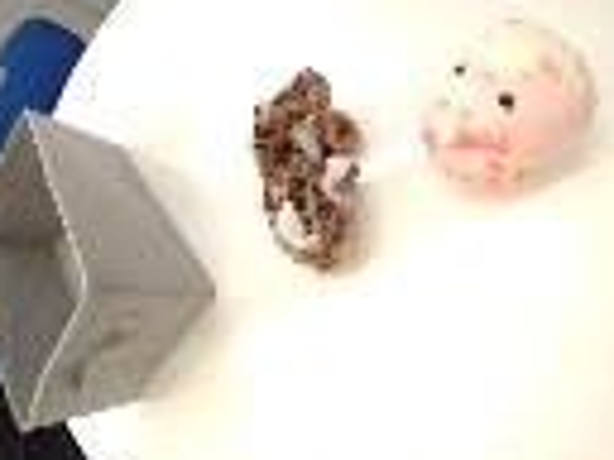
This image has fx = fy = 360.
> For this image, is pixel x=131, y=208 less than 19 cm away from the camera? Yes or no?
no
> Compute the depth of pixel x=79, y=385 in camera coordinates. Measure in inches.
It's roughly 13 in from the lens.
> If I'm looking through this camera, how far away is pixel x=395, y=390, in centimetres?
It's roughly 30 cm from the lens.
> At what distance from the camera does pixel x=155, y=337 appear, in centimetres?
That's 37 cm.
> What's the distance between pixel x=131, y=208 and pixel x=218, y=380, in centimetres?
approx 23 cm
